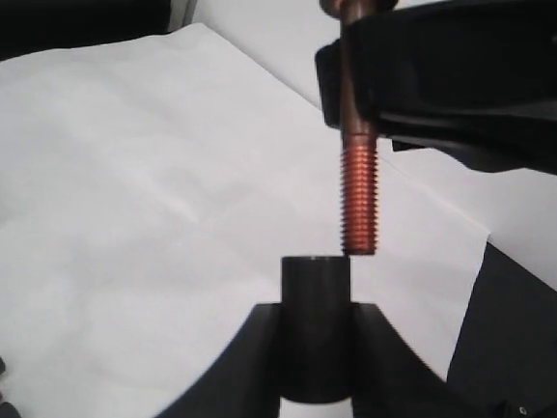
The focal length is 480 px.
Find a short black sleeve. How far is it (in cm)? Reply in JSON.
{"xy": [314, 333], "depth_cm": 10.8}
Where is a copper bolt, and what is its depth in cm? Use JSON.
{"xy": [359, 193], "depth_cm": 10.1}
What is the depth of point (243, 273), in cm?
45.0
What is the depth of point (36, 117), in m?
0.475
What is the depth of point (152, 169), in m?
0.495
